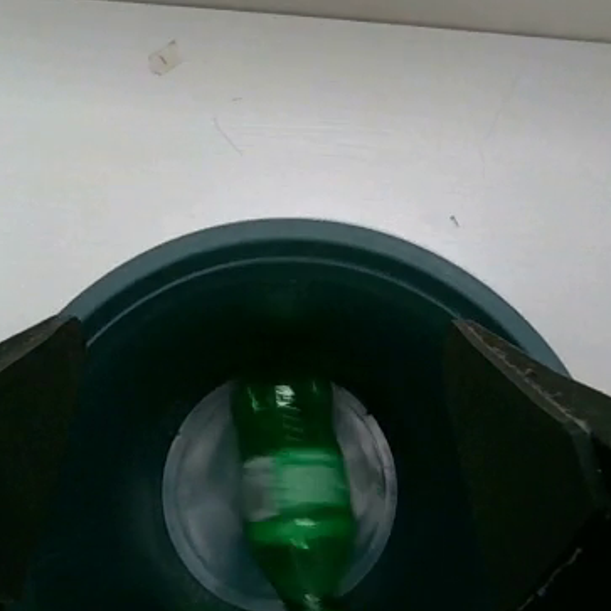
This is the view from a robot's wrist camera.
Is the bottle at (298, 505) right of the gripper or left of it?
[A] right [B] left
A

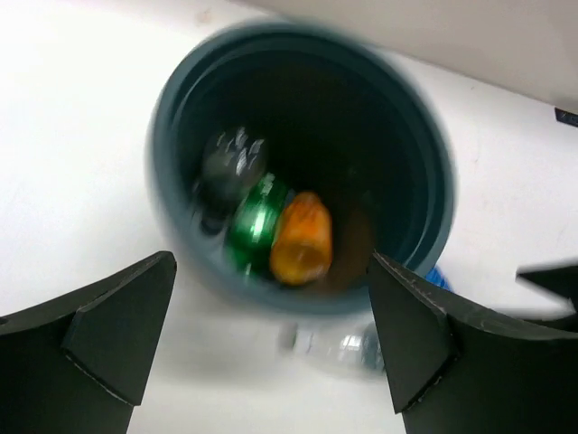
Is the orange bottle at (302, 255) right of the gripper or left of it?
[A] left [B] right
B

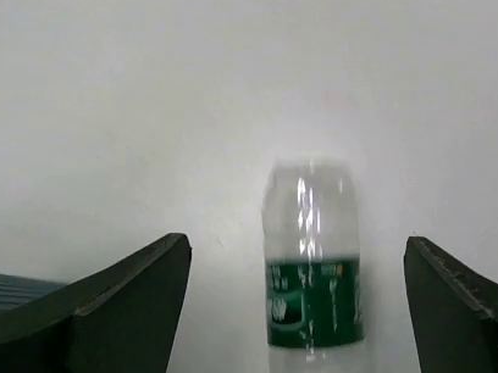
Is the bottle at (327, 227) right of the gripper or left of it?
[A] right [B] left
A

